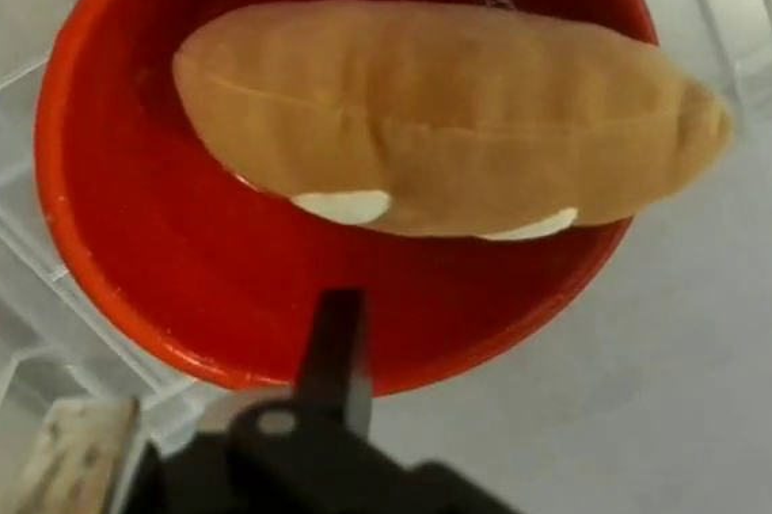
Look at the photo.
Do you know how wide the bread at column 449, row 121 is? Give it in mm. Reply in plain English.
The breadth of the bread at column 449, row 121 is about 55mm.

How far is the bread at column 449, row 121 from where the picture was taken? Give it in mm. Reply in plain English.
From the lens, the bread at column 449, row 121 is about 227mm away.

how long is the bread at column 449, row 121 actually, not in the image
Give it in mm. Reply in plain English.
Judging from the image, the bread at column 449, row 121 is about 138mm long.

